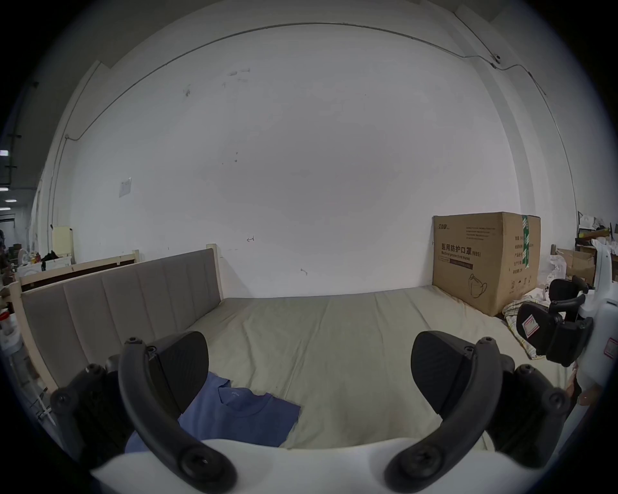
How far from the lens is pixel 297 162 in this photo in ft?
3.523

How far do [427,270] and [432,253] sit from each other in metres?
0.129

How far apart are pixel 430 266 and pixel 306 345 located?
1.046 meters

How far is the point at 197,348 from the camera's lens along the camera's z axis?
0.070 m

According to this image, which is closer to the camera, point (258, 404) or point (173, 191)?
point (258, 404)

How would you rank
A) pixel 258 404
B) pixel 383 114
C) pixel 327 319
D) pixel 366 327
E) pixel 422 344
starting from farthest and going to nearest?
pixel 383 114, pixel 327 319, pixel 366 327, pixel 258 404, pixel 422 344

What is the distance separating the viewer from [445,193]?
1070 millimetres

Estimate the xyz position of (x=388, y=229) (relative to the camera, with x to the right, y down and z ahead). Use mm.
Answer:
(510, -119, 1111)

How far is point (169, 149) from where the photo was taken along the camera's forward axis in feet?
3.477

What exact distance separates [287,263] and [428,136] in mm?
1405

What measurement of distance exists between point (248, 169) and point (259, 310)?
2.878ft

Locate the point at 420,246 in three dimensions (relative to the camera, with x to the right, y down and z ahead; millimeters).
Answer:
(768, -7, 1119)

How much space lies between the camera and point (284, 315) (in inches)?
34.68

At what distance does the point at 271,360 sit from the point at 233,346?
17.8cm

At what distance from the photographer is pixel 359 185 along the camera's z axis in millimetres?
1084

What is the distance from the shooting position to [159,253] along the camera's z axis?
3.757 ft

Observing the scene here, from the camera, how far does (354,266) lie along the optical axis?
3.732 ft

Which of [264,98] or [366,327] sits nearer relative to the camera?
[366,327]

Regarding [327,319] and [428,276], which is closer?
[327,319]

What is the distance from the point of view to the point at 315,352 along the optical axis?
0.568 metres

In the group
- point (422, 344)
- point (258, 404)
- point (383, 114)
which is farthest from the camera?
point (383, 114)

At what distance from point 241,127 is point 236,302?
1195 millimetres

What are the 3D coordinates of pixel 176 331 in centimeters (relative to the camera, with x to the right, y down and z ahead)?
(-60.0, 37.8, 62.8)
